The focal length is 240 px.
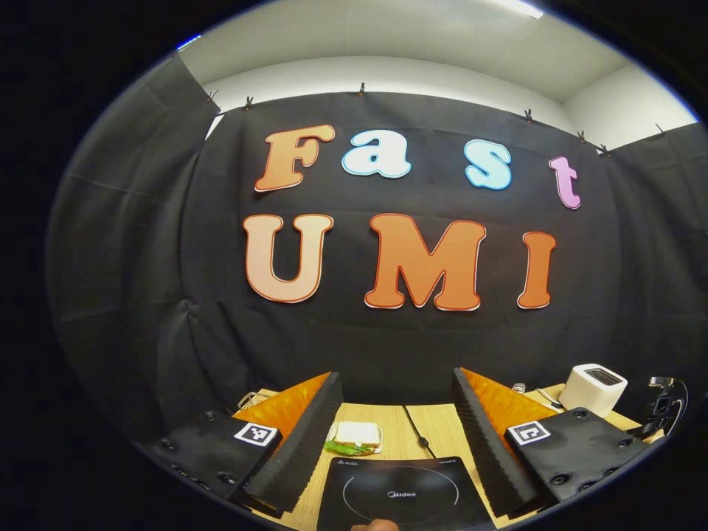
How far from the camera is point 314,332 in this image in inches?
27.09

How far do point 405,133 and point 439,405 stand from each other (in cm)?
103.2

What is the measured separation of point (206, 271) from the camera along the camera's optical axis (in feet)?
2.38

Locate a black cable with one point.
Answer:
(421, 439)

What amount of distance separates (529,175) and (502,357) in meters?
0.74

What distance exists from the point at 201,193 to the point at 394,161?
71.0 centimetres

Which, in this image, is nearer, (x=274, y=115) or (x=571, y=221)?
(x=571, y=221)

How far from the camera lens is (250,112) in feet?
2.42

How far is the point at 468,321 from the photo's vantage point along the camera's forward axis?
0.64 metres

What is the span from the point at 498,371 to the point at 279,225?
91.4cm

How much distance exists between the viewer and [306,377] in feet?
2.30

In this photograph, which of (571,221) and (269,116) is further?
(269,116)

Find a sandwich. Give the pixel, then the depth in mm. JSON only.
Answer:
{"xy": [355, 436], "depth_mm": 421}

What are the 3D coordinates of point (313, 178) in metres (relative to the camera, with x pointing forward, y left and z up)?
(0.679, 0.132, 0.301)

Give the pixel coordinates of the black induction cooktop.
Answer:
(403, 493)

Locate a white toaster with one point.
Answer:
(592,387)

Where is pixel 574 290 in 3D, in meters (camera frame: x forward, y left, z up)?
(0.589, -0.813, -0.106)

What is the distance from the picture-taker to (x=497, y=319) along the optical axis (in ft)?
2.05

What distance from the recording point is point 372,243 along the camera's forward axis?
2.162ft

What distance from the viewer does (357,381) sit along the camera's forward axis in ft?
2.24
